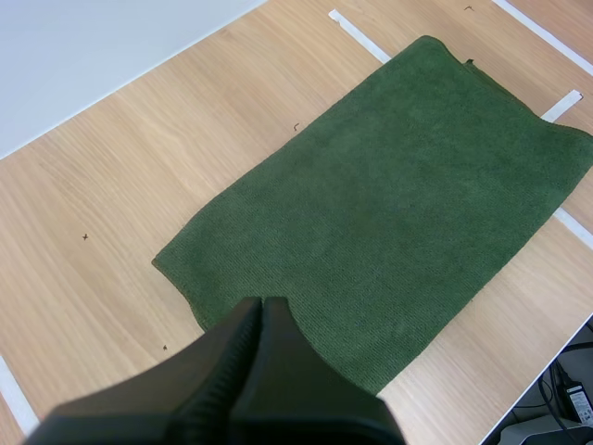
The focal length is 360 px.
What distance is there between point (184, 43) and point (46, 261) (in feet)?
0.83

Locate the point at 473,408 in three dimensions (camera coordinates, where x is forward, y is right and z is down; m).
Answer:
(0.275, 0.132, 0.145)

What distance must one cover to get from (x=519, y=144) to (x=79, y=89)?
43.0cm

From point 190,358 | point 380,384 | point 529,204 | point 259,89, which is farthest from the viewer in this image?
point 259,89

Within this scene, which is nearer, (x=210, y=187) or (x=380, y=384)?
(x=380, y=384)

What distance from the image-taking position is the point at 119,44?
378 millimetres

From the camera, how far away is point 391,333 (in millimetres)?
278

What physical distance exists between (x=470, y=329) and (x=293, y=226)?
0.553 ft

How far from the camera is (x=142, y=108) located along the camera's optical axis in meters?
0.35

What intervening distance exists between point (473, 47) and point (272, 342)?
1.383 feet

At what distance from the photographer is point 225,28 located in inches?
15.34

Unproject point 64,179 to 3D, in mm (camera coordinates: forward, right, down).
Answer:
(328, -219, -38)

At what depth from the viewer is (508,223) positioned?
1.004 feet

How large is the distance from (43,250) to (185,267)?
0.14m

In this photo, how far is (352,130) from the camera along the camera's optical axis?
0.34 m

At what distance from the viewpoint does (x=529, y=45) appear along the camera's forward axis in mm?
394

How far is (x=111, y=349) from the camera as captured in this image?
282 millimetres

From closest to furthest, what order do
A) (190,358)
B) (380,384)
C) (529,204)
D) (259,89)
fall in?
(190,358) → (380,384) → (529,204) → (259,89)

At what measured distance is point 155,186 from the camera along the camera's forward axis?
32.8 centimetres

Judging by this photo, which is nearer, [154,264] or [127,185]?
[154,264]

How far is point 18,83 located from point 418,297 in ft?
1.42

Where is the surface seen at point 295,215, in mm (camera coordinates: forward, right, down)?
(308, -7, -4)

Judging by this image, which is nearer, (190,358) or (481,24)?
(190,358)
